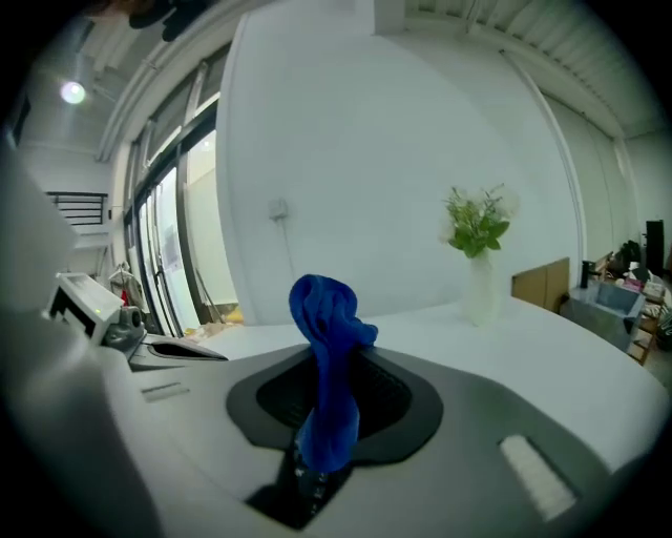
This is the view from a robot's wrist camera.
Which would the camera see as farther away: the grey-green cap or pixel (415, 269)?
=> Can't see any grey-green cap.
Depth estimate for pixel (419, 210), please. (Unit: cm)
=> 58.6
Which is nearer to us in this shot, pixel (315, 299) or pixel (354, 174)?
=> pixel (315, 299)
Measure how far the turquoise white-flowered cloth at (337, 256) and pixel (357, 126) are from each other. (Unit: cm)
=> No turquoise white-flowered cloth visible.
